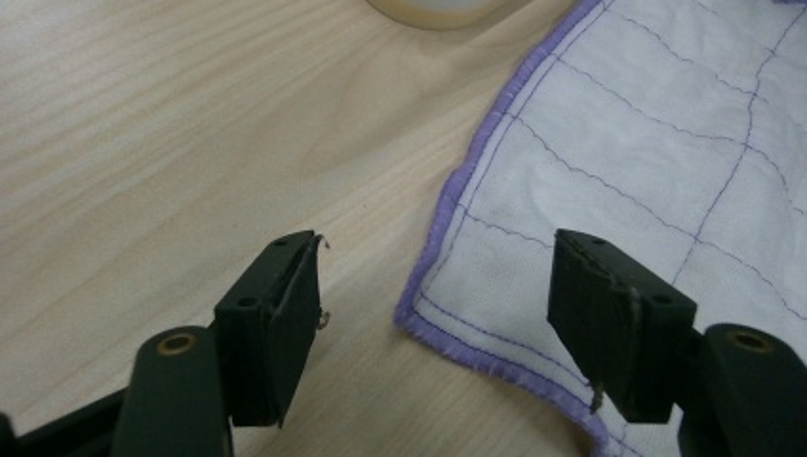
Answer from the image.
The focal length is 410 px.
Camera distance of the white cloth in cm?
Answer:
16.8
